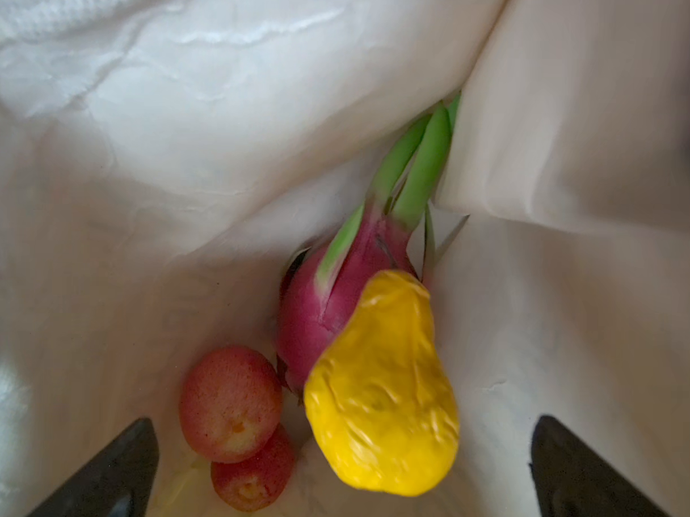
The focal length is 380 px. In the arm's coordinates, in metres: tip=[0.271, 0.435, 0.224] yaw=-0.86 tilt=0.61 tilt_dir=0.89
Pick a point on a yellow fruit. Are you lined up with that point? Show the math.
Yellow fruit: pixel (382, 402)
Spot straight below the gripper: (350, 383)
Error right in the image ≈ 0.013 m
Error up in the image ≈ -0.006 m
Image right, in the arm's axes = (cos(yaw), sin(yaw)) = (cos(-0.86), sin(-0.86)) = (0.652, -0.758)
Image up, in the arm's axes = (-sin(yaw), cos(yaw)) = (0.758, 0.652)
Move = error right × image right + error up × image up = 0.013 × (0.652, -0.758) + (-0.006) × (0.758, 0.652) = (0.004, -0.014) m
New position = tip + move = (0.271, 0.435) + (0.004, -0.014) = (0.275, 0.421) m
Distance to move = √(0.004² + (-0.014)²) = 0.015 m
Lined up (within 0.02 m)? 0.015 < 0.02, so yes
